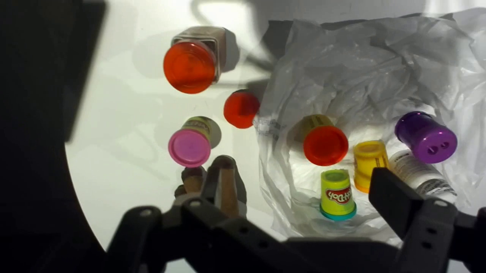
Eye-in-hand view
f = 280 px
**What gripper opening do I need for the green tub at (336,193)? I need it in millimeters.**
41

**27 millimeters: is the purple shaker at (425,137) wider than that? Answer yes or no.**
Yes

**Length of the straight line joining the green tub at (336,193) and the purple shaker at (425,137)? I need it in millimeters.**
124

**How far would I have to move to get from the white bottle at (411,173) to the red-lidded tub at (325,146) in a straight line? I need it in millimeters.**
109

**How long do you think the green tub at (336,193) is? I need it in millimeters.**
71

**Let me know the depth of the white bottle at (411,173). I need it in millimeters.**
329

